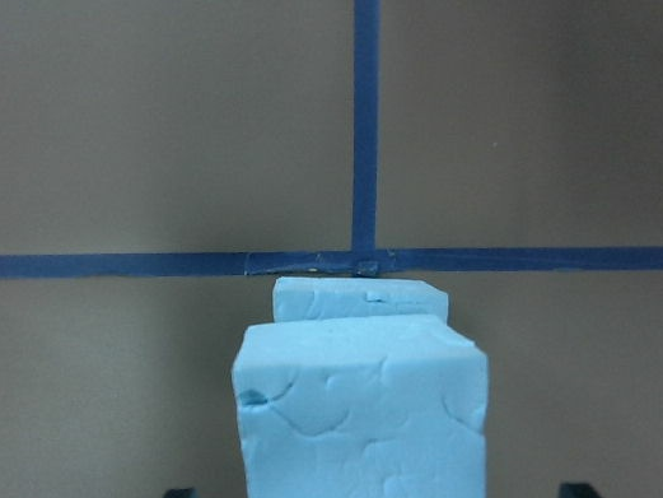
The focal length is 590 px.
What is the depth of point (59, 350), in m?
0.256
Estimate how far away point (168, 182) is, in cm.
25.2
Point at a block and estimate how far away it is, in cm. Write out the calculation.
Location: (363, 409)
Opposite edges: (243, 452), (484, 452)
Size in the image = 484 - 243 = 241 px
Actual size: about 7.0 cm
Distance = focal length * actual size / size in the image = 590 * 7.0 / 241 = 17.1 cm
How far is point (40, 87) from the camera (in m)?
0.247
